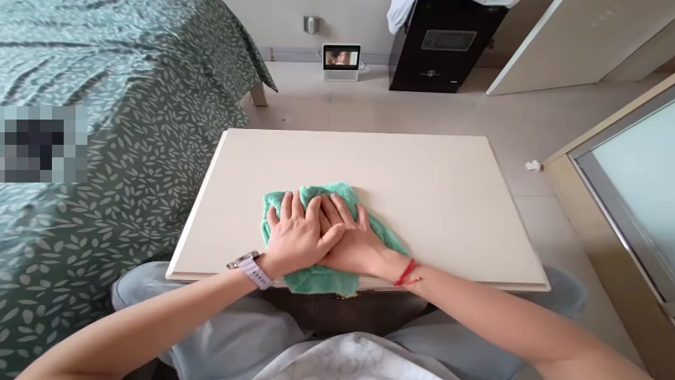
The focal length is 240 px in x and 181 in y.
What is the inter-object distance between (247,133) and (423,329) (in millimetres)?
643

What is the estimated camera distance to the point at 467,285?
272mm

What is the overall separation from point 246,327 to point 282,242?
219 mm

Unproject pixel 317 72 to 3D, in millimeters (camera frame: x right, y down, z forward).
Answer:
(-127, -904, 1662)

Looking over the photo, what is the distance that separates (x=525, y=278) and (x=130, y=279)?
1.957 ft

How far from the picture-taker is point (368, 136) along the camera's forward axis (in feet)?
1.781

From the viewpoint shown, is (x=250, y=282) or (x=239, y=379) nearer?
(x=250, y=282)

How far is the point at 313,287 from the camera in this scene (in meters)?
0.302

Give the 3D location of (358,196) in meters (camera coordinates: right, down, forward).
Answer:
(0.036, 0.017, 0.422)

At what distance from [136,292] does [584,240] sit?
1659 mm

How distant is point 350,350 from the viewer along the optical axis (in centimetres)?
31.0

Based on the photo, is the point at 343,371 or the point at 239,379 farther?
the point at 239,379

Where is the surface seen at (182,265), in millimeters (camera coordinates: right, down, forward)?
(-219, 139, 315)

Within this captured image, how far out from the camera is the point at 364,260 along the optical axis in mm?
305

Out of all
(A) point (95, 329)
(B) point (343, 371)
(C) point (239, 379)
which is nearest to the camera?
(A) point (95, 329)

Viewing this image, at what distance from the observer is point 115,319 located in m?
0.191

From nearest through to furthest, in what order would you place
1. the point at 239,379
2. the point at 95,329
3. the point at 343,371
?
1. the point at 95,329
2. the point at 343,371
3. the point at 239,379

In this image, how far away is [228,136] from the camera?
1.683ft

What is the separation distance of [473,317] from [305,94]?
160.3 centimetres

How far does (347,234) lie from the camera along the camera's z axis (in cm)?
33.7

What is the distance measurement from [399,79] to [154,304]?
1.707 metres

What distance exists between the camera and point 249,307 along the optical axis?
1.287ft
